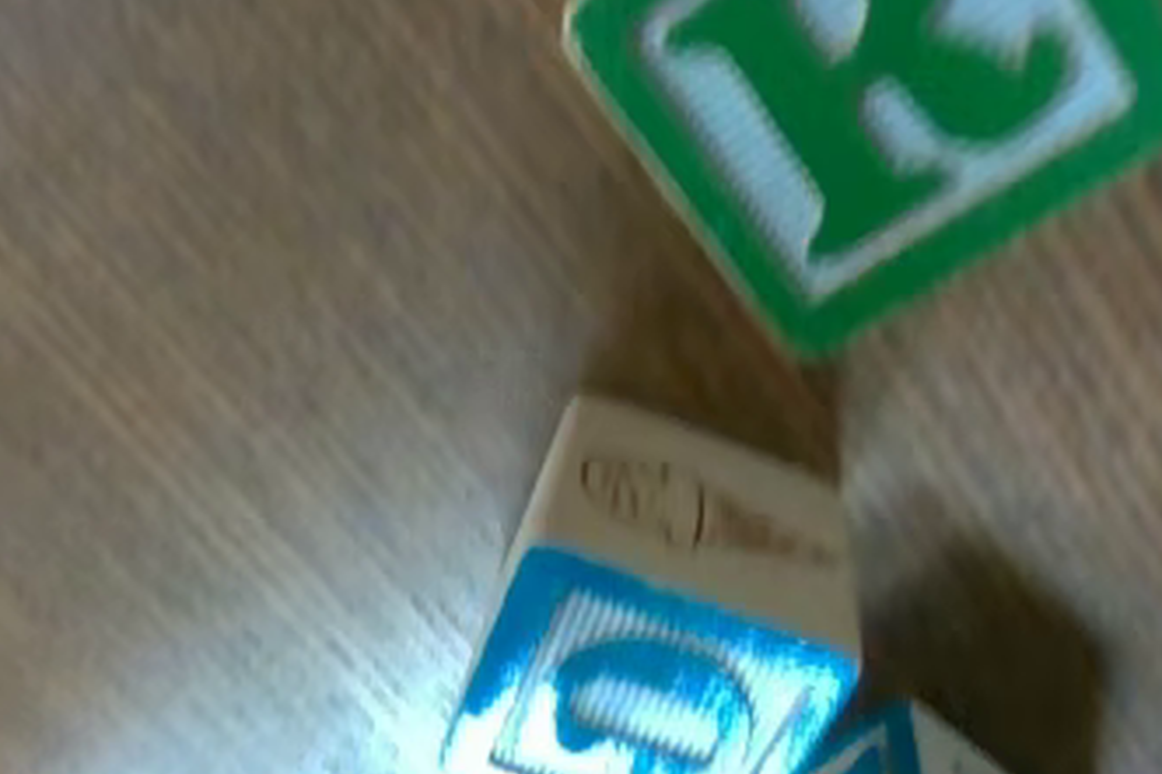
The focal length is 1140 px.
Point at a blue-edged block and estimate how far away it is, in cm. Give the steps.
Pixel: (649, 709)
Opposite edges: (481, 657), (789, 773)
Span in pixels = √((789 − 481)² + (773 − 657)²) = 329 px
Real span ≈ 2.9 cm
Distance from the camera = focal length × real span / span in pixels = 1140 × 2.9 / 329 = 10.0 cm
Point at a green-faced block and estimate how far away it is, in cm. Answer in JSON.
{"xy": [880, 40], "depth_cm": 7.1}
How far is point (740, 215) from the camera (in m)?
0.078
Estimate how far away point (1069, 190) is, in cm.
7.2
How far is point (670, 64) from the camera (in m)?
0.074
